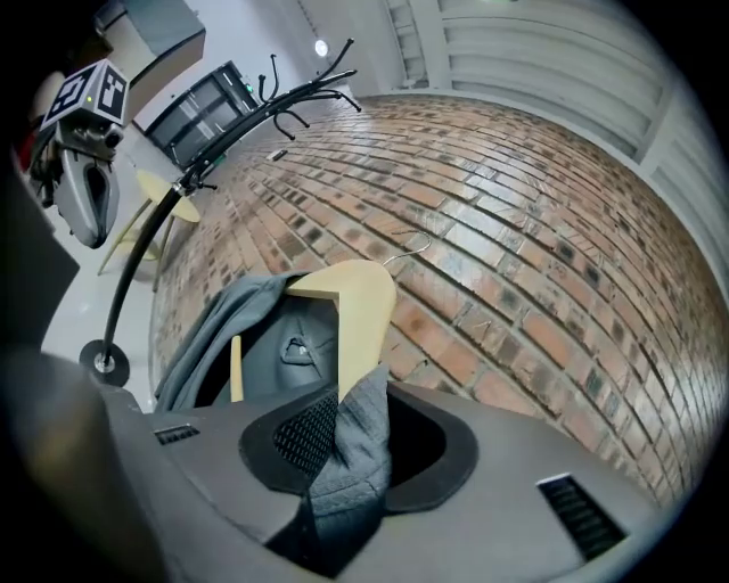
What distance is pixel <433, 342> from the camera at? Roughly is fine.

0.26 metres.

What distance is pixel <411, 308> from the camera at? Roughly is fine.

0.30 metres.

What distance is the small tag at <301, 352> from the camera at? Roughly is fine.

0.15 metres.

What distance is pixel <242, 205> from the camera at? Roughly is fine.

0.75 metres.

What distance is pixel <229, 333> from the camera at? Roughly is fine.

0.15 metres.

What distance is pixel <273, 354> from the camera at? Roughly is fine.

0.15 metres.

